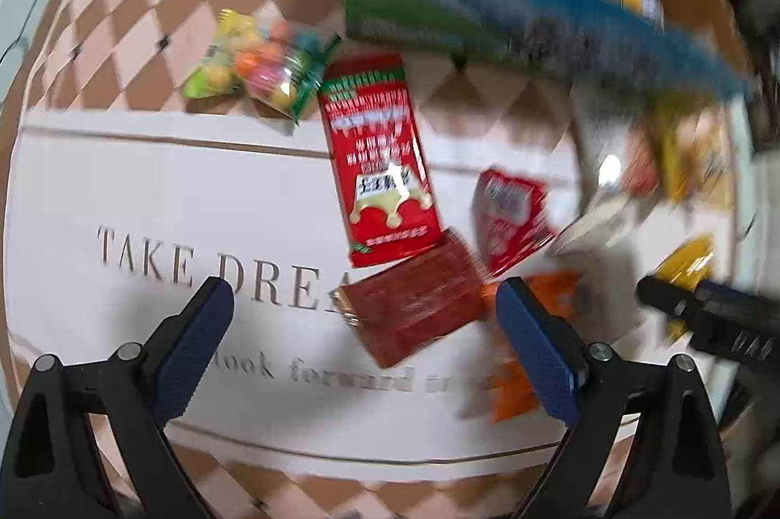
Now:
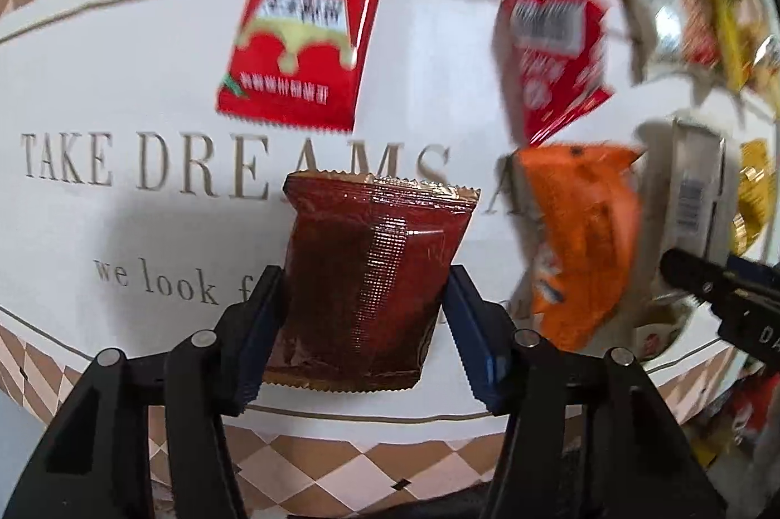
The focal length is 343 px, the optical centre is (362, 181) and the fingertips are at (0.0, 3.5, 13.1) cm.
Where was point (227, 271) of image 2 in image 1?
[282, 354]
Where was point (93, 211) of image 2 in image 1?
[173, 302]
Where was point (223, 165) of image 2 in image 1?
[286, 284]
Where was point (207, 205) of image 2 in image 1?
[271, 309]
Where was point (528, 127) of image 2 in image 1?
[491, 267]
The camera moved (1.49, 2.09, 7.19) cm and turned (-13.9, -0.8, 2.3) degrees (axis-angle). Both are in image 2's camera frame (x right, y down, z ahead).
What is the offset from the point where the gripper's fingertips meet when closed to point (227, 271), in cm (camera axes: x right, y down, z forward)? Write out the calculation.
Same point in image 1: (282, 354)
Lens distortion: large, but it mostly cancels out here
Corrected for the turn = (282, 354) rotated by (13.9, 0.8, -2.3) degrees = (298, 262)
Parallax in x = 298 - 227 = 71 px
Pixels from centre = 298 - 362 = -64 px
Depth = (focal length × move right - pixels from centre × move ahead) / parallax = (343 × 1.49 - (-64) × 7.19) / 71 = (511.07 - (-460.16)) / 71 = 971.23 / 71 = 13.7 cm
Right of the camera ≈ -5.8 cm
Down from the camera ≈ 3.9 cm
Offset = (right, down, depth) - fingertips = (-5.8, 3.9, 13.7) - (0.0, 3.5, 13.1) = (-5.8, 0.4, 0.6) cm
If I closed now, would that point be between the fingertips? no
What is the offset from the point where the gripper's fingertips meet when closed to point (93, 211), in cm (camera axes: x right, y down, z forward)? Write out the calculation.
Same point in image 1: (173, 302)
Lens distortion: too large to triangulate
Estimated depth ≈ 13.0 cm
Right of the camera ≈ -13.2 cm
Down from the camera ≈ 1.5 cm
Offset = (right, down, depth) - fingertips = (-13.2, 1.5, 13.0) - (0.0, 3.5, 13.1) = (-13.2, -2.0, -0.1) cm
If I closed now, would that point be between the fingertips? no
